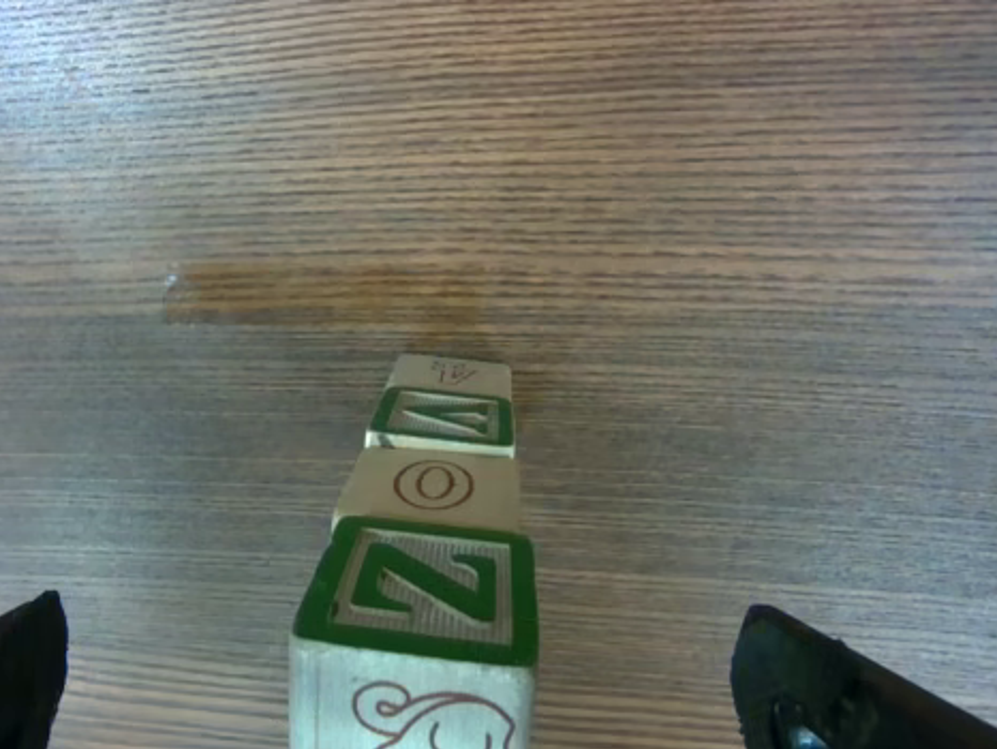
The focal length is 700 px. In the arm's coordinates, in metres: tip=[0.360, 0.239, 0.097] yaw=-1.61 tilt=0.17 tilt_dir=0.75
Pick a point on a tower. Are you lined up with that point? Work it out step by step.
Tower: at (418, 589)
Spot straight below the gripper: (398, 638)
Offset right in the picture: about 0.003 m
Offset up in the picture: about 0.008 m
Picture right, in the arm's axes = (cos(yaw), sin(yaw)) = (cos(-1.61), sin(-1.61)) = (-0.039, -0.999)
Picture up, in the arm's axes = (-sin(yaw), cos(yaw)) = (0.999, -0.039)
Move = offset right * picture right + offset up * picture up = 0.003 * (-0.039, -0.999) + 0.008 * (0.999, -0.039) = (0.008, -0.003) m
New position = tip + move = (0.360, 0.239) + (0.008, -0.003) = (0.368, 0.236) m
Distance to move = sqrt(0.008^2 + (-0.003)^2) = 0.009 m
Lined up (within 0.02 m)? 0.009 < 0.02, so yes
